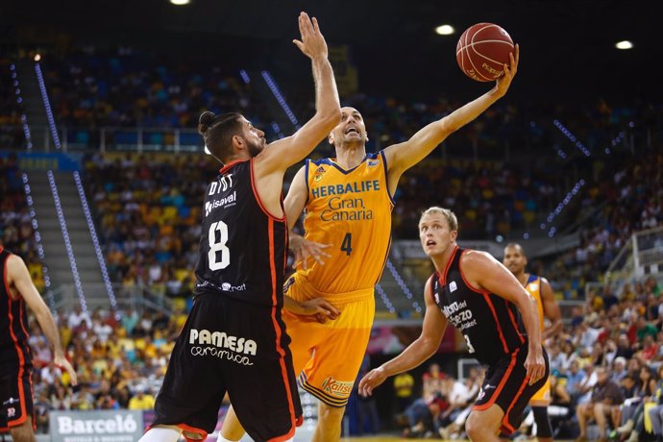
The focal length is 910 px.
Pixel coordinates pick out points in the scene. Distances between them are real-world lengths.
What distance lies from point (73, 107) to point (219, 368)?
853 inches

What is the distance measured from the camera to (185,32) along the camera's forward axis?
86.5 feet

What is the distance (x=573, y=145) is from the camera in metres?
26.8

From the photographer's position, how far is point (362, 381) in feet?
20.4

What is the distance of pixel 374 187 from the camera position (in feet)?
19.5

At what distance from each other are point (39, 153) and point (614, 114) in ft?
55.7

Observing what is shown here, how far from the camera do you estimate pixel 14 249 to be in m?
19.9

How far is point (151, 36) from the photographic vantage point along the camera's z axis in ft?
89.3

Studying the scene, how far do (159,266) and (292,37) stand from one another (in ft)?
28.5

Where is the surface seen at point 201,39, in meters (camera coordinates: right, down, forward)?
(-3.88, -5.40, 27.23)

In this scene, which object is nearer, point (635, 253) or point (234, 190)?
point (234, 190)

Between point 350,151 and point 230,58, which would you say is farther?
point 230,58

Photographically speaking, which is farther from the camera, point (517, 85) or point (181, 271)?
point (517, 85)

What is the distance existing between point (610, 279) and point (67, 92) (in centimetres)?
1523

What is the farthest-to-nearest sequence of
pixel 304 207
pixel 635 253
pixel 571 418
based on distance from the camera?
1. pixel 635 253
2. pixel 571 418
3. pixel 304 207

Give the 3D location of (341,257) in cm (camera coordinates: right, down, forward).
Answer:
(6, 23, 586)

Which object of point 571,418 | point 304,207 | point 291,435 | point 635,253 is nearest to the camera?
point 291,435

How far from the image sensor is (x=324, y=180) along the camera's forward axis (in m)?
6.00

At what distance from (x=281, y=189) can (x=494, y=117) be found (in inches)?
933

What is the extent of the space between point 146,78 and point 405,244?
10.3m

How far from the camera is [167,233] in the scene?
21156mm

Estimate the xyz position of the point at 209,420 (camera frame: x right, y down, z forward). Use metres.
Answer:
(-0.61, 1.00, 4.59)

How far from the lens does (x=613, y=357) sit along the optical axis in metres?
13.9
